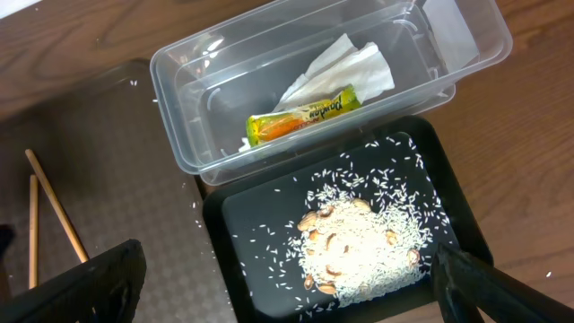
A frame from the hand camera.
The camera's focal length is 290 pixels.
(1) How far forward until the jaws are level with the black tray located at column 260, row 200? [millimeters] Roughly is fine. Leave out the unit.
Solution: 231
(2) Please report the left/right offset of the black tray located at column 260, row 200 from the gripper. [millimeters] Roughly is fine.
Solution: 31 left
